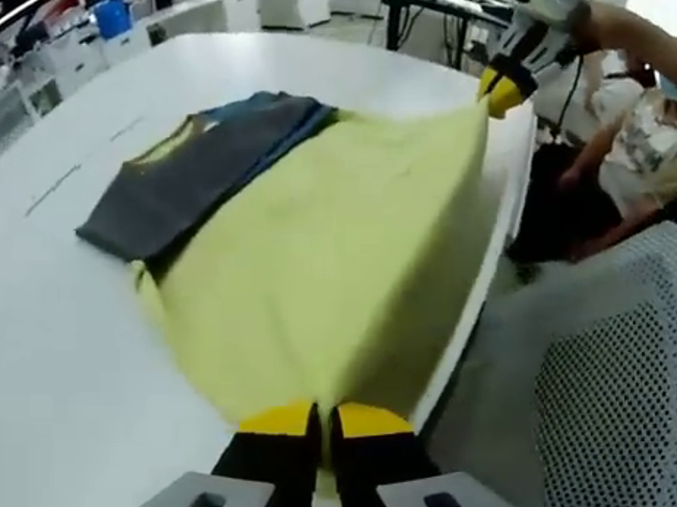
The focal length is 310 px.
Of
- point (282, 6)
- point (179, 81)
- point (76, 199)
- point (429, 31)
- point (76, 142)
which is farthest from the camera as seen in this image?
point (282, 6)

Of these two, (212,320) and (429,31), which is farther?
(429,31)

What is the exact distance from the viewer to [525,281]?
1078 mm

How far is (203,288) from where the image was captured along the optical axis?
0.226 m

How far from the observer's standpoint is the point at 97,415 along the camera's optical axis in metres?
0.160

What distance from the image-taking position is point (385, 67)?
0.509 m

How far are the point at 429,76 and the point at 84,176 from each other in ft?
1.976

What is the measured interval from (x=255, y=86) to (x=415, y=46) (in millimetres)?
2058

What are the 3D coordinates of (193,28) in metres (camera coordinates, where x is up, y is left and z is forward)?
(2.311, 1.410, 2.269)

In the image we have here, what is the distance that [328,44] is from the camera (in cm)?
60.3

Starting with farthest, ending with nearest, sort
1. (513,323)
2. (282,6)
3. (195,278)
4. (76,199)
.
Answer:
1. (282,6)
2. (76,199)
3. (195,278)
4. (513,323)

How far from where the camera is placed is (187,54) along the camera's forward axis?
2.091 ft

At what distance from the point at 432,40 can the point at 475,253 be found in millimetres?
2219

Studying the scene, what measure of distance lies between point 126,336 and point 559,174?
122.4 cm

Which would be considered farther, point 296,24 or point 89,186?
point 296,24

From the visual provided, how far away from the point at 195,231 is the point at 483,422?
0.276 meters

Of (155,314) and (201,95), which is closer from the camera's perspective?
(155,314)

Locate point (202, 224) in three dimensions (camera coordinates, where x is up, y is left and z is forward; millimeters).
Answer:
(28, 125, 267)

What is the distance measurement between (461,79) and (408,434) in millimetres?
614

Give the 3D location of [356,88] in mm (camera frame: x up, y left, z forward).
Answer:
(262, -30, 442)

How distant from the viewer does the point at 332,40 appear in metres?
0.629

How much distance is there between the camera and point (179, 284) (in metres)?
0.229

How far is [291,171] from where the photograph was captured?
0.305m
